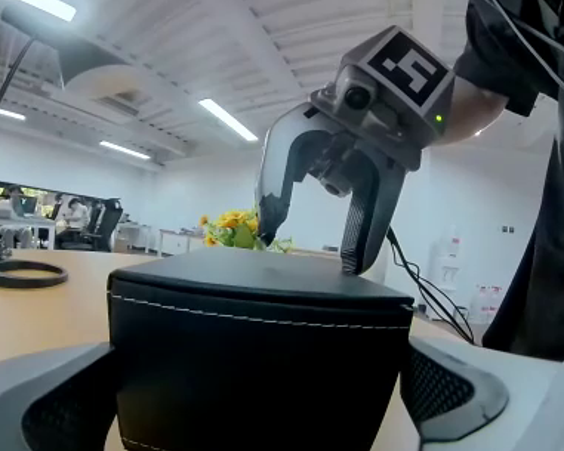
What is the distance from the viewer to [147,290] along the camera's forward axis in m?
0.081

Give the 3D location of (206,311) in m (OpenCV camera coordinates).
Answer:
(-0.031, 0.036, 0.085)

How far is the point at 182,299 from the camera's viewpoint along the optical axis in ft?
0.276

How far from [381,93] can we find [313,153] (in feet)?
0.208

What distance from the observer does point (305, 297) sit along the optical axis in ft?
0.300

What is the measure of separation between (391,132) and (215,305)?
15.3cm

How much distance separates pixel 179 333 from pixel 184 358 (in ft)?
0.039

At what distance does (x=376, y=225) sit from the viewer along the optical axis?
0.492 feet

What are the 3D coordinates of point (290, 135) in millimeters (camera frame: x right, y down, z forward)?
(6, -61, 144)

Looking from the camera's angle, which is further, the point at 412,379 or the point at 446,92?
the point at 446,92

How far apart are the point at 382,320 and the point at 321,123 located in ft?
0.410

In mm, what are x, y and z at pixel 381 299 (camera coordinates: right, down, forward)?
(45, 33, 94)

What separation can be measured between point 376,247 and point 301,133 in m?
0.093

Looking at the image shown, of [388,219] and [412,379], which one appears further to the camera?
[388,219]

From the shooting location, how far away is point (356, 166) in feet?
0.538

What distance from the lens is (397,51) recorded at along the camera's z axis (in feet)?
0.404

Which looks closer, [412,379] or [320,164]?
[412,379]

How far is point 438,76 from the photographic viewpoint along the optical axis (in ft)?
0.407

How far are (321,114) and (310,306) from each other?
0.408 ft

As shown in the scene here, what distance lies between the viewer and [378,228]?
0.150m

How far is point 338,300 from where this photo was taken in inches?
3.63
